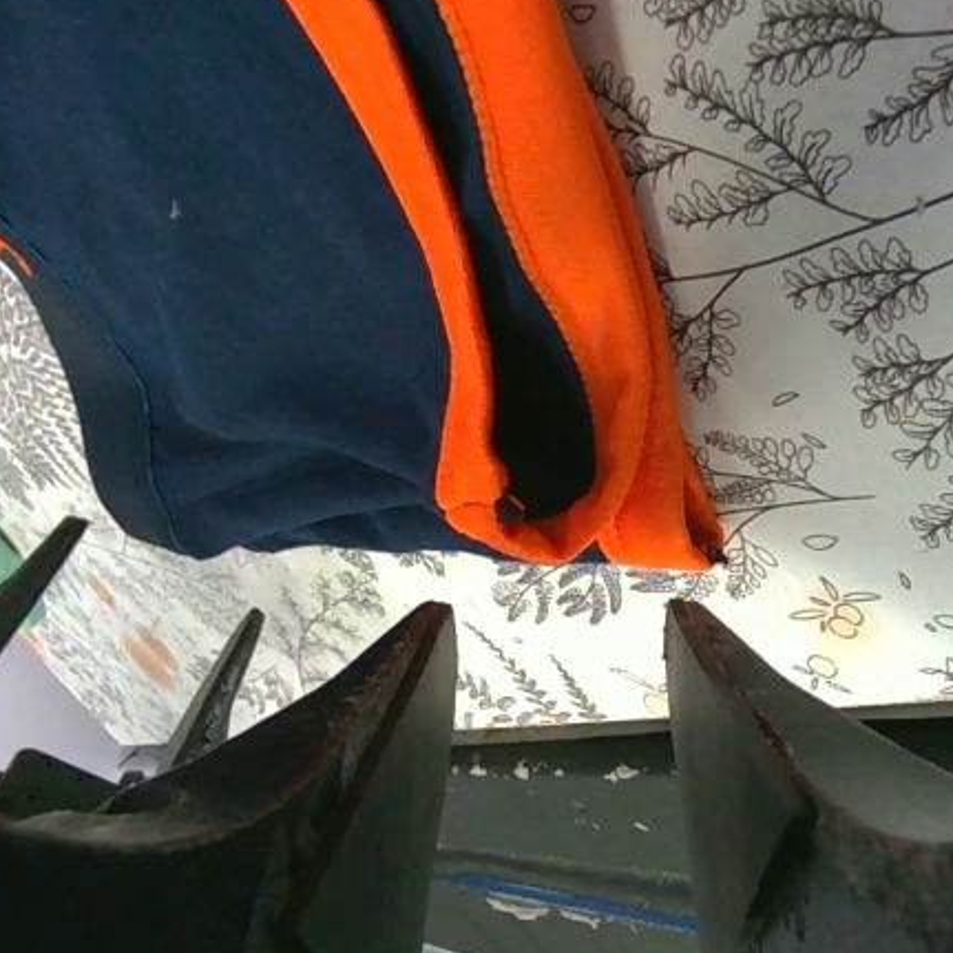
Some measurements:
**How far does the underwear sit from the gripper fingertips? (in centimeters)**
9.1cm

